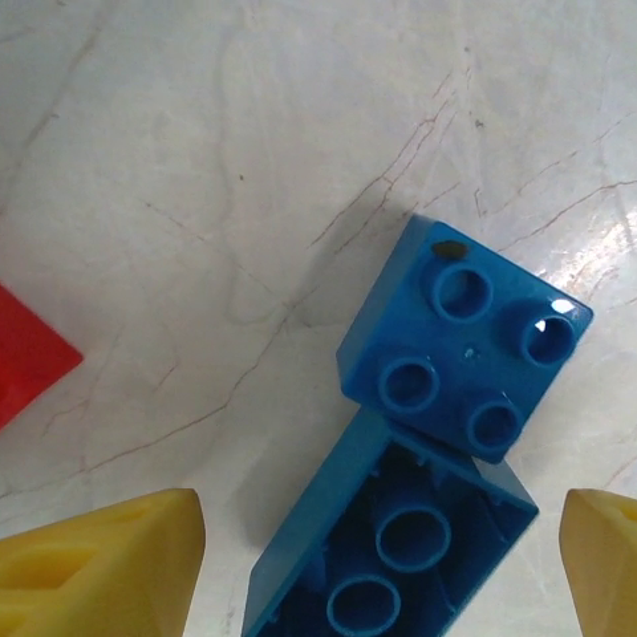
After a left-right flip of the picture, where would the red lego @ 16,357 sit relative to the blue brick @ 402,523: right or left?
Right.
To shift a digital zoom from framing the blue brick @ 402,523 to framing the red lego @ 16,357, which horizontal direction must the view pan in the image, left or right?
Left.
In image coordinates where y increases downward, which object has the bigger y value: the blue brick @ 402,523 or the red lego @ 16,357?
The blue brick.
